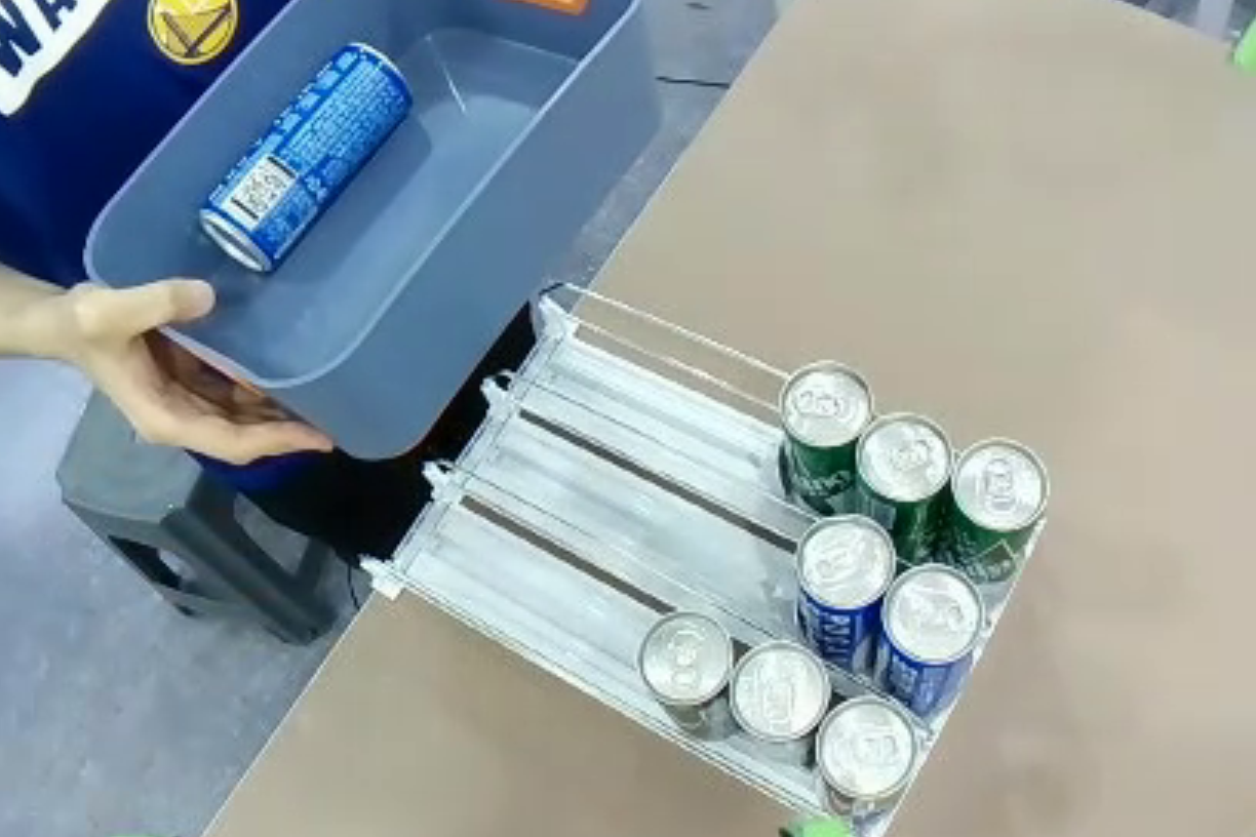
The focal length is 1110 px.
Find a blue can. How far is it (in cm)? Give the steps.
Location: (346, 112)
Edge pixels: (272, 126), (342, 187)
Span in pixels = sqrt((342 - 272)^2 + (187 - 126)^2) = 93 px
Actual span ≈ 5.1 cm
Depth = focal length * actual span / span in pixels = 1110 * 5.1 / 93 = 60.9 cm
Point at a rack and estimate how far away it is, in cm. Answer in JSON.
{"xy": [614, 496], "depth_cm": 74.7}
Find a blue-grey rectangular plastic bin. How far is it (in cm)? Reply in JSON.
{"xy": [518, 47], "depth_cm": 60.9}
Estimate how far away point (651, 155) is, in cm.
203.7
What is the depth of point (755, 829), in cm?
64.0
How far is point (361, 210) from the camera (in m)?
0.602
